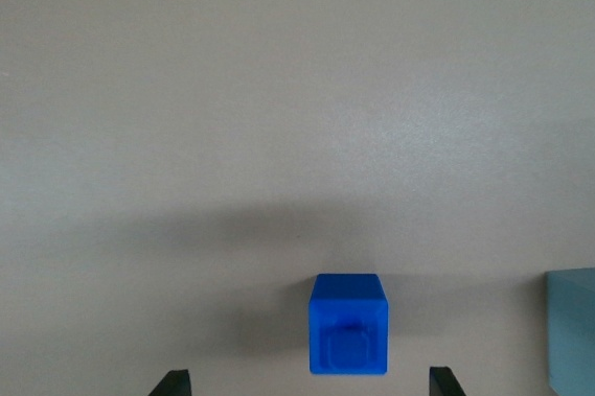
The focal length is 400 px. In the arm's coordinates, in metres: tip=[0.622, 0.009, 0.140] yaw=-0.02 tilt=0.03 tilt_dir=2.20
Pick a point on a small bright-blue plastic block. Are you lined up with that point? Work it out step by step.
Small bright-blue plastic block: at (347, 304)
Where the gripper would land: (325, 304)
Error right in the image ≈ 0.013 m
Error up in the image ≈ 0.000 m
Image right, in the arm's axes = (cos(yaw), sin(yaw)) = (cos(-0.02), sin(-0.02)) = (1.000, -0.020)
Image up, in the arm's axes = (-sin(yaw), cos(yaw)) = (0.020, 1.000)
Move = error right × image right + error up × image up = 0.013 × (1.000, -0.020) + 0.000 × (0.020, 1.000) = (0.013, 0.000) m
Goal = tip + move = (0.622, 0.009) + (0.013, 0.000) = (0.635, 0.009) m
Distance to move = √(0.013² + 0.000²) = 0.013 m
Lined up (within 0.02 m)? 0.013 < 0.02, so yes
